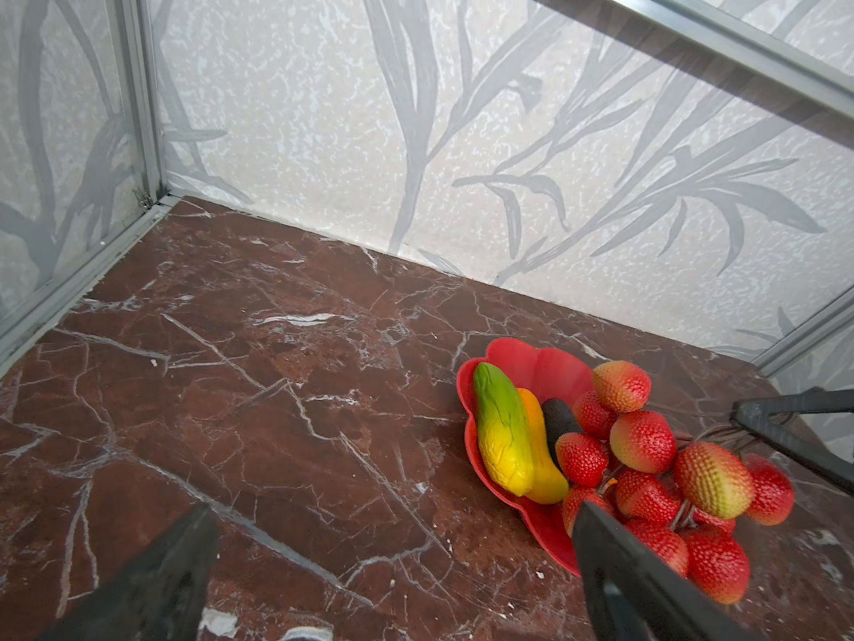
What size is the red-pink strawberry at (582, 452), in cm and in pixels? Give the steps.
Physical size ≈ 4.0 cm
Endpoints: (569, 479), (590, 436)
Apparent size = √((590 - 569)² + (479 - 436)²) = 48 px
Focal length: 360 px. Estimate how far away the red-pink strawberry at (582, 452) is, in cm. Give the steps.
Distance from the camera = focal length × physical size / apparent size = 360 × 4.0 / 48 = 30.0 cm
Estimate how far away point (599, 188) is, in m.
0.564
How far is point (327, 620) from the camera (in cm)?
25.5
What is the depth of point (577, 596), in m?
0.318
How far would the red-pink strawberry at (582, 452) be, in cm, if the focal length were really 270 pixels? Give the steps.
Distance from the camera = focal length × physical size / apparent size = 270 × 4.0 / 48 = 22.5 cm
